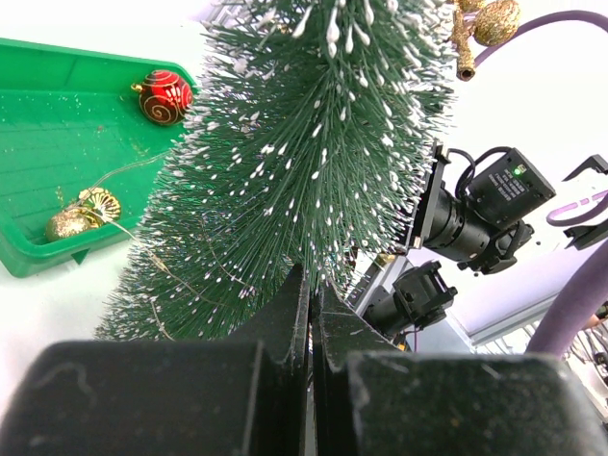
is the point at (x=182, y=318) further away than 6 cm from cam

Yes.

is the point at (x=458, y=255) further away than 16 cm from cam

Yes.

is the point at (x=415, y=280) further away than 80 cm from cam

No.

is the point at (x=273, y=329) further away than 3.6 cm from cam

Yes.

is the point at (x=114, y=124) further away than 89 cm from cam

No.

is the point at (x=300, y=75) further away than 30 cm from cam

No.

